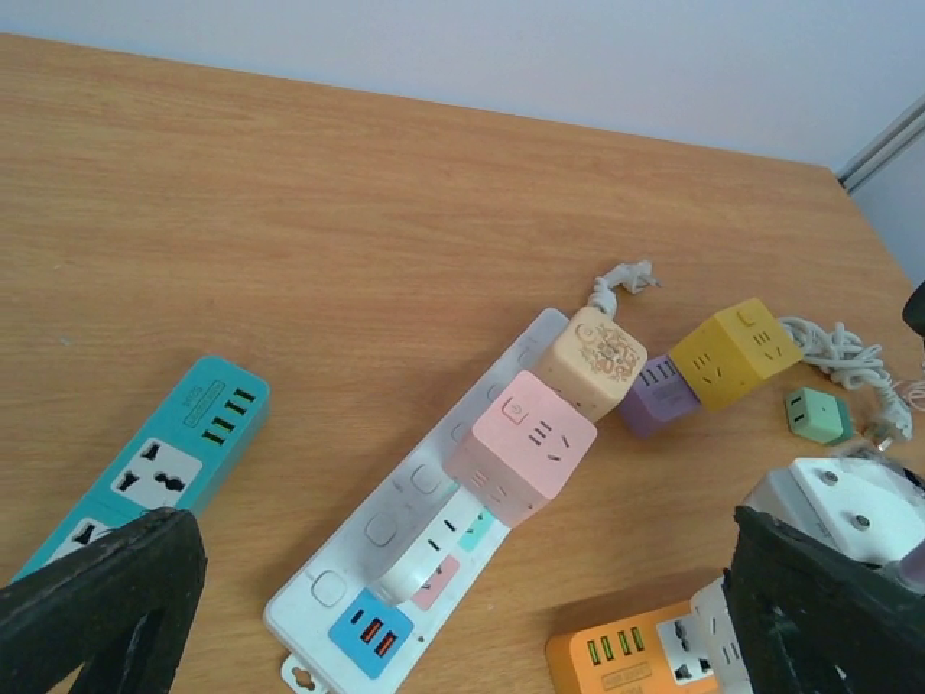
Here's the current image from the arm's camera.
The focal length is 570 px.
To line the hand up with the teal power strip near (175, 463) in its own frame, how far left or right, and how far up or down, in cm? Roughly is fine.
16 cm to the left / 12 cm down.

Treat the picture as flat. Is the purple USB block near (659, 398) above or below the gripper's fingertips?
Above.

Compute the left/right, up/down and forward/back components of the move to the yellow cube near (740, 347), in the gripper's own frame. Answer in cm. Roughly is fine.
20 cm to the right / 11 cm down / 29 cm forward.

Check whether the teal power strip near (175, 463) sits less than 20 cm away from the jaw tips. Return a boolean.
False

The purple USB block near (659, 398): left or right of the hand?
Right.

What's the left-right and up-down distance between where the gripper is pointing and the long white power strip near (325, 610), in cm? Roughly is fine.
7 cm to the left / 18 cm down.

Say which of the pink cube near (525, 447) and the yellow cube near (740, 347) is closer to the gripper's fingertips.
The pink cube.

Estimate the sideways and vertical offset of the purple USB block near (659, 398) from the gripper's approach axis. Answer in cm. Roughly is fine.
15 cm to the right / 16 cm down.

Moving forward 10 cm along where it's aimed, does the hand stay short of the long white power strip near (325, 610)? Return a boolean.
True

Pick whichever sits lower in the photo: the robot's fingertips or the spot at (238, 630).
The spot at (238, 630).

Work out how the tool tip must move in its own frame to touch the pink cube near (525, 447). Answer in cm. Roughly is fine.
3 cm to the right / 12 cm down / 18 cm forward.

